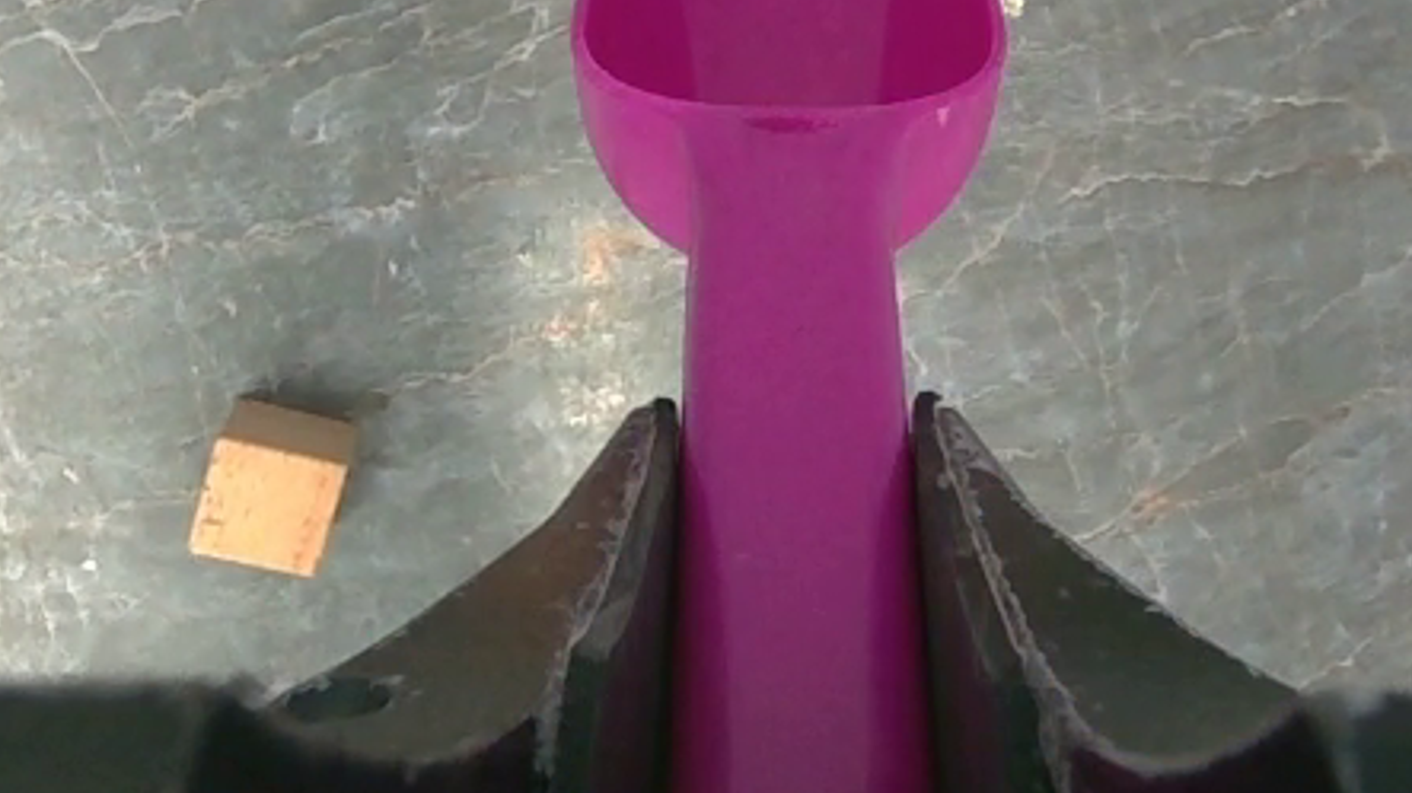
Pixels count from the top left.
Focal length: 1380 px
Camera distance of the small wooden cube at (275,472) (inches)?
12.6 in.
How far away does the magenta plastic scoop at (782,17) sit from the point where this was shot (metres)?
About 0.164 m.
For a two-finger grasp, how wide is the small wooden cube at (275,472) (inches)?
About 1.2 in across.
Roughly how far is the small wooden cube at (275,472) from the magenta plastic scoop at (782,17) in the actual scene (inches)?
Estimated: 8.4 in.
